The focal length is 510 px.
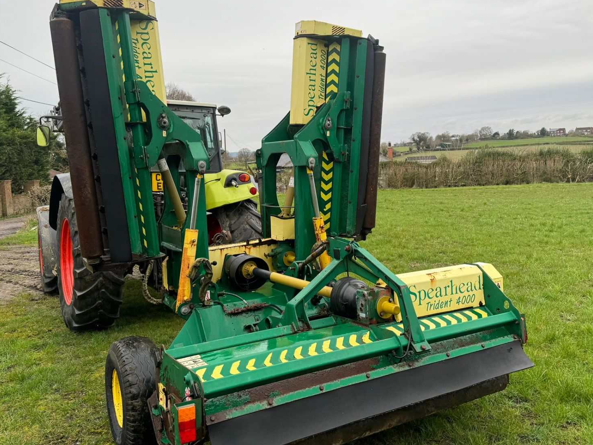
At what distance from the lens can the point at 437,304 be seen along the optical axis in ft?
10.8

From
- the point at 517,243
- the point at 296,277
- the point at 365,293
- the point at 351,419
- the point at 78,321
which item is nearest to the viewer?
the point at 351,419

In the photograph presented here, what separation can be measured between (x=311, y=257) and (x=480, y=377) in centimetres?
136

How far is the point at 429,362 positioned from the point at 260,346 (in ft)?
3.04

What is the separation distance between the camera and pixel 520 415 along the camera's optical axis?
3.28 m

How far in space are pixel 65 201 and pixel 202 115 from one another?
6.69ft

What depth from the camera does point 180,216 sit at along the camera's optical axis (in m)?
4.10

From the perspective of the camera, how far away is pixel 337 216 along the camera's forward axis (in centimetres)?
452

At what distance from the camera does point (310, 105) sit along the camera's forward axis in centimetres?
426

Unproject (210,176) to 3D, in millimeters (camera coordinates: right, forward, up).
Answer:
(-965, 5668, 516)

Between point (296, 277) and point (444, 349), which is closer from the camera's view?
point (444, 349)

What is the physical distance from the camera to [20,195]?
23.1 metres

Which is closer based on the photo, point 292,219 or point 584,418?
point 584,418

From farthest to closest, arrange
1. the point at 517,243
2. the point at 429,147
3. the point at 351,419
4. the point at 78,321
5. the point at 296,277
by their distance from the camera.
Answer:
the point at 429,147 → the point at 517,243 → the point at 78,321 → the point at 296,277 → the point at 351,419

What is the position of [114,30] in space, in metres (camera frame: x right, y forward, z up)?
(-1.28, 3.52, 1.35)

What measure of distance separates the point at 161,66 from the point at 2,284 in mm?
5485

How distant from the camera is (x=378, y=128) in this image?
4408 millimetres

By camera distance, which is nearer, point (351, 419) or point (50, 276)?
point (351, 419)

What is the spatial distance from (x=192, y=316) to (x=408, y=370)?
1.53 m

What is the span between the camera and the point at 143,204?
3.77 metres

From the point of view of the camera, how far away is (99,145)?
3.54 m

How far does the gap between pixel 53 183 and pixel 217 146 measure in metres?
2.00

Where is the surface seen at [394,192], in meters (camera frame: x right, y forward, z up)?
(4.37, 22.64, 1.35)
